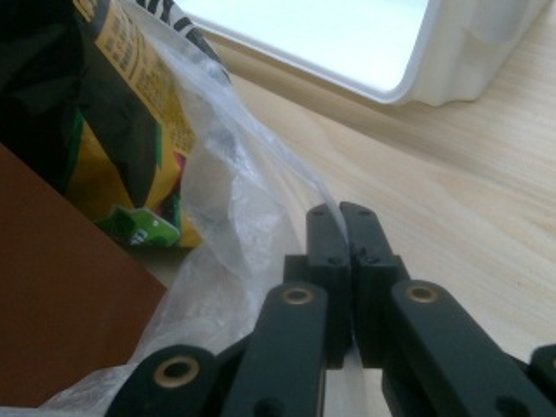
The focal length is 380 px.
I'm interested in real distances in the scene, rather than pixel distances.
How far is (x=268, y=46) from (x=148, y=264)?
0.454 ft

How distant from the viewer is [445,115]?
20.5 centimetres

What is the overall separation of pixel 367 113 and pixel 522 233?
0.102 meters

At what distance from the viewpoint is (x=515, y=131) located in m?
0.194

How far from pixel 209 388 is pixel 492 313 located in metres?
0.138

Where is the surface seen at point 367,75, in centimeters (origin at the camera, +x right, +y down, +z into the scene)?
(5.5, -8.2, 22.9)

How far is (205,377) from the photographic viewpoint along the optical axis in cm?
5.5

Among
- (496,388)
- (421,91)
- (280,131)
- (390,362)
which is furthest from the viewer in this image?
(280,131)

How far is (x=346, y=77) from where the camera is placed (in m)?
0.197

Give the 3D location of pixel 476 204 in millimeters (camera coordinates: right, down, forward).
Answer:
(96, -2, 175)

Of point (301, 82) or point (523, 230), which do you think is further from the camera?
point (301, 82)

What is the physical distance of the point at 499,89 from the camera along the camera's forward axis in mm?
210

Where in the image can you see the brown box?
[14,287]

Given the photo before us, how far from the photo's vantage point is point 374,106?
21.6 cm

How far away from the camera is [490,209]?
172 mm

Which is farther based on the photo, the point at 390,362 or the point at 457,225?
the point at 457,225

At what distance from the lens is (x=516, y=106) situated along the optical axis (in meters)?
0.202

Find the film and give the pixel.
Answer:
(231,218)
